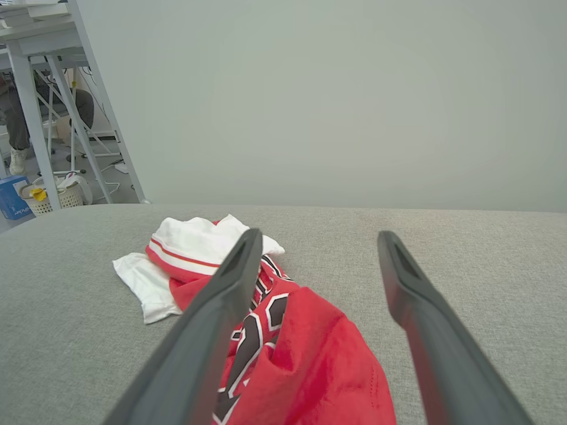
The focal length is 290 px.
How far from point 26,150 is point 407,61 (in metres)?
2.608

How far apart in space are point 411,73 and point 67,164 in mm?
2511

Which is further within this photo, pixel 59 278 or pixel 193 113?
pixel 193 113

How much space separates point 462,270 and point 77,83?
276.3 cm

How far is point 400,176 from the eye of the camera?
0.589 metres

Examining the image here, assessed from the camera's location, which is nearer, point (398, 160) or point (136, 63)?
point (398, 160)

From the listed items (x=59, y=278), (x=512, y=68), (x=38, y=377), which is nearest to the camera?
(x=38, y=377)

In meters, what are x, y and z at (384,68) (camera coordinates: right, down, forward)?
(0.180, -0.260, 0.506)

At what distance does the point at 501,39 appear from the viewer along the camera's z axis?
16.78 inches

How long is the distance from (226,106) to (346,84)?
267mm

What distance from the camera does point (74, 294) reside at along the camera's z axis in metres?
0.330

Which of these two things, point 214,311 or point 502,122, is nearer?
point 214,311

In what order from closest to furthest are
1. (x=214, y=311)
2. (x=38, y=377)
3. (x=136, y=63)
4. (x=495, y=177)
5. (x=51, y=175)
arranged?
(x=214, y=311)
(x=38, y=377)
(x=495, y=177)
(x=136, y=63)
(x=51, y=175)

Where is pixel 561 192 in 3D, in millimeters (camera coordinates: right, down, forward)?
(527, -37, 497)

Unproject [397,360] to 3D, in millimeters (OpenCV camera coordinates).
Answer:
(87, 113, 216)

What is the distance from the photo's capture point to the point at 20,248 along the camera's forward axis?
453 mm

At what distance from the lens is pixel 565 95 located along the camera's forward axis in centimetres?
43.0

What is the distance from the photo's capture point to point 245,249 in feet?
0.324

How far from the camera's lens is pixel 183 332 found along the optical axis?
0.228 feet

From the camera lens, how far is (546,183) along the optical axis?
19.68 inches

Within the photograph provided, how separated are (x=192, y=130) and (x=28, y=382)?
1.878ft

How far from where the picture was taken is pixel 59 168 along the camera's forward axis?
2164mm

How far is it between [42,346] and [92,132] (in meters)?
2.707
